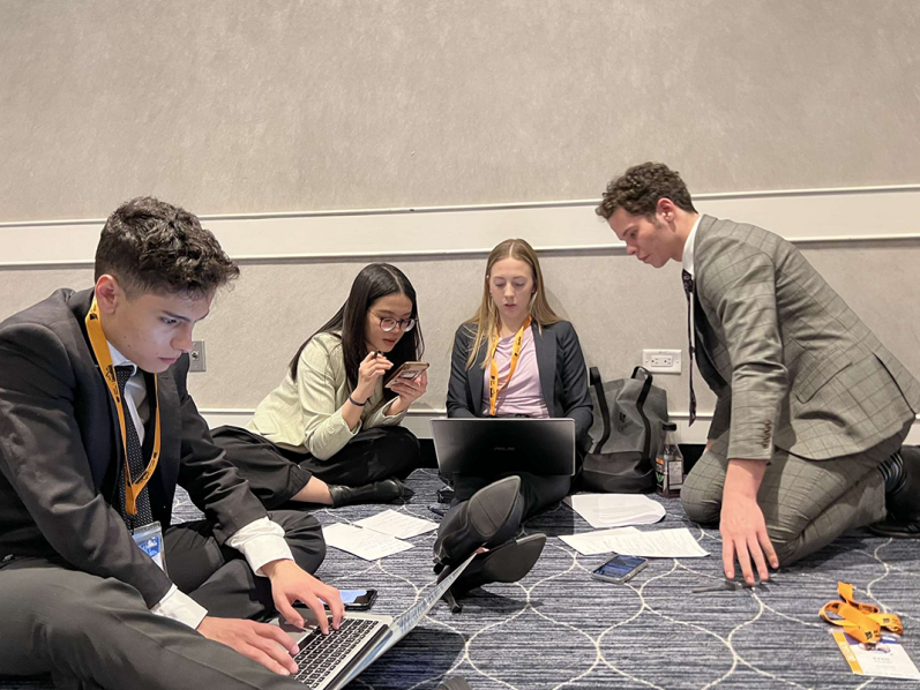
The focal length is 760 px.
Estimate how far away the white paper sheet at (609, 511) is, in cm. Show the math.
Opposite edges: (573, 511), (665, 511)
Real size ≈ 33.7 cm
Apparent size = 665 − 573 = 92 px
Depth = focal length × real size ÷ apparent size = 760 × 33.7 ÷ 92 = 278.4 cm
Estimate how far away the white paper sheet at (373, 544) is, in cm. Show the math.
Opposite edges: (324, 527), (405, 551)
Real size ≈ 28.3 cm
Apparent size = √((405 − 324)² + (551 − 527)²) = 84 px
Depth = focal length × real size ÷ apparent size = 760 × 28.3 ÷ 84 = 256.0 cm
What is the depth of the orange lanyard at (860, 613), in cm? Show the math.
Opposite edges: (837, 587), (903, 631)
Real size ≈ 18.9 cm
Apparent size = √((903 − 837)² + (631 − 587)²) = 79 px
Depth = focal length × real size ÷ apparent size = 760 × 18.9 ÷ 79 = 181.8 cm
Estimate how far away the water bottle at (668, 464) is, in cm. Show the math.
Opposite edges: (669, 421), (669, 497)
Real size ≈ 29.4 cm
Apparent size = 497 − 421 = 76 px
Depth = focal length × real size ÷ apparent size = 760 × 29.4 ÷ 76 = 294.0 cm
